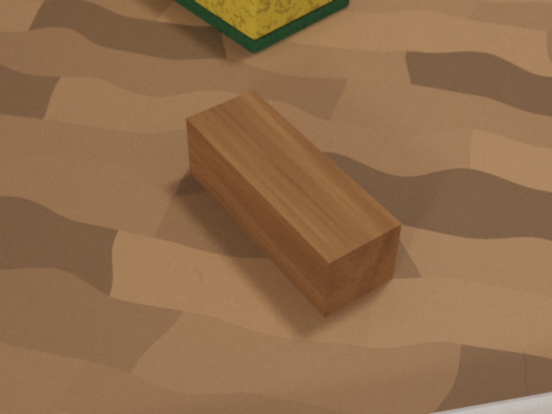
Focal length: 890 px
Input: If I'm looking through this camera, how far away is the block seen at [292, 202]? No need to be exact. Tell me briefly.
Output: Roughly 27 cm.
Input: Can you tell how much farther the camera is from the spot at [93, 27] than from the spot at [282, 254]? No need to be exact. Tell me briefly.
Output: Roughly 10 cm.
Input: How long would a straight line from the spot at [401, 205] to the block seen at [292, 202] be? No need to be exact. Tell me briefly.
Output: Just about 5 cm.
Input: What's farther from the viewpoint: the spot at [263, 147] or the spot at [316, 134]? Tell me briefly.
Output: Farther: the spot at [316, 134]
Input: Next: the spot at [234, 88] or the spot at [315, 285], which is closer to the camera? Answer in a sentence.
Output: The spot at [315, 285] is the nearer one.
